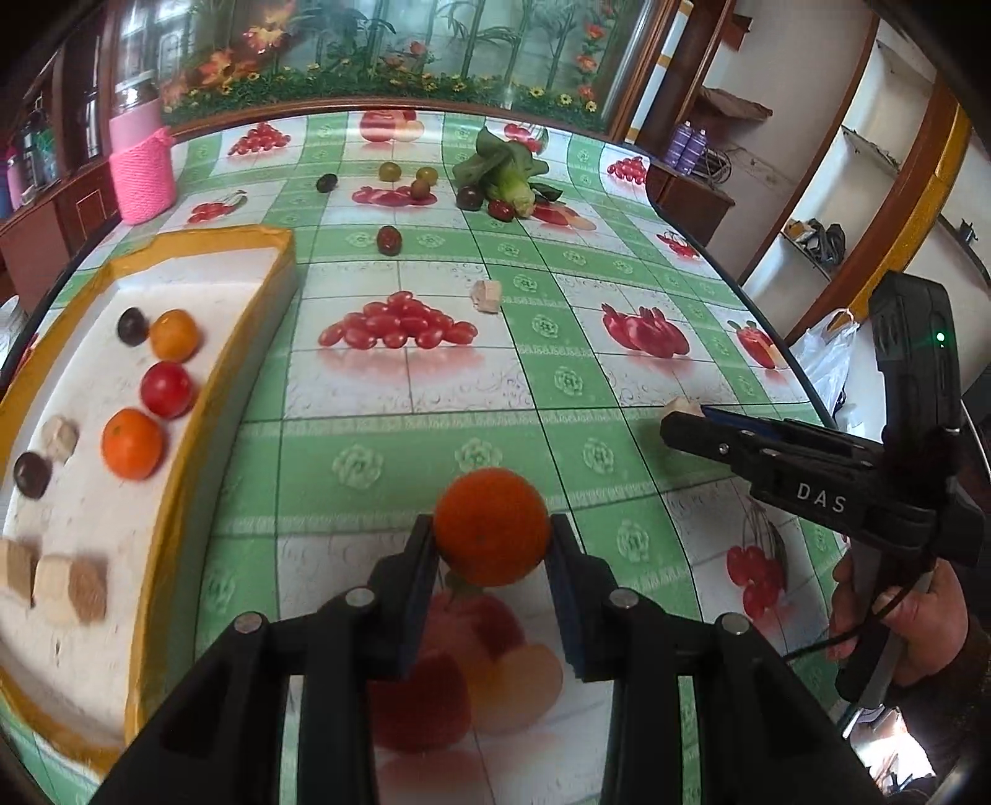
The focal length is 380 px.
Coming at the tangerine seen at column 490, row 518 from the side opposite the tomato seen at column 166, row 389: is that the right or left in the camera image?
a) right b) left
a)
If the tomato seen at column 166, row 389 were turned to face the tangerine seen at column 490, row 518, would it be facing to the left or right in the photo?
a) right b) left
a)
